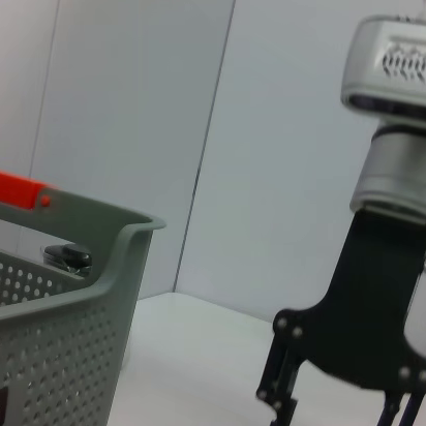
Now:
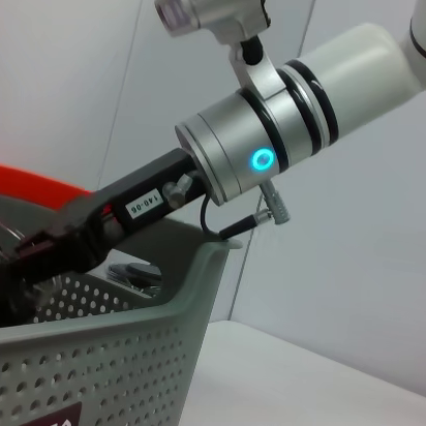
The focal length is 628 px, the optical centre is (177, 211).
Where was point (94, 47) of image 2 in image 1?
[16, 28]
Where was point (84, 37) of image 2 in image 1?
[5, 19]
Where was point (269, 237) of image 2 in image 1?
[207, 209]
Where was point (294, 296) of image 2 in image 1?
[233, 264]
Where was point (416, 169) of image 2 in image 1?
[342, 137]
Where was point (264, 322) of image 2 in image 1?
[206, 291]
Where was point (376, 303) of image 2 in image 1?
[311, 267]
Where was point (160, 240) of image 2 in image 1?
[89, 222]
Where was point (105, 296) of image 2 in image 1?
[39, 279]
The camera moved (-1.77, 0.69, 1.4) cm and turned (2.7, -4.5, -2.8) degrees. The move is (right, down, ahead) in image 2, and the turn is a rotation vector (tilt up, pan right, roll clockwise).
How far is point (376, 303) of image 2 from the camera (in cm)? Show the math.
Same point in image 1: (311, 267)
Lens distortion: small
Without the rotation = (311, 267) rotated by (-2.7, 4.5, 2.8) degrees = (361, 306)
Parallax in x = 361 − 376 = -15 px
Pixels from centre = 361 − 177 = 184 px
Depth = (focal length × move right − pixels from centre × move ahead) ÷ parallax = (628 × (-1.77) − 184 × 1.4) ÷ (-15) = (-1111.56 − 257.6) ÷ (-15) = -1369.16 ÷ (-15) = 91.3 cm
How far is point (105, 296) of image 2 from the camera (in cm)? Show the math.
Same point in image 1: (39, 279)
Lens distortion: small
Without the rotation = (39, 279) rotated by (-2.7, 4.5, 2.8) degrees = (85, 302)
Parallax in x = 85 − 105 = -20 px
Pixels from centre = 85 − 177 = -92 px
Depth = (focal length × move right − pixels from centre × move ahead) ÷ parallax = (628 × (-1.77) − (-92) × 1.4) ÷ (-20) = (-1111.56 − (-128.8)) ÷ (-20) = -982.76 ÷ (-20) = 49.1 cm
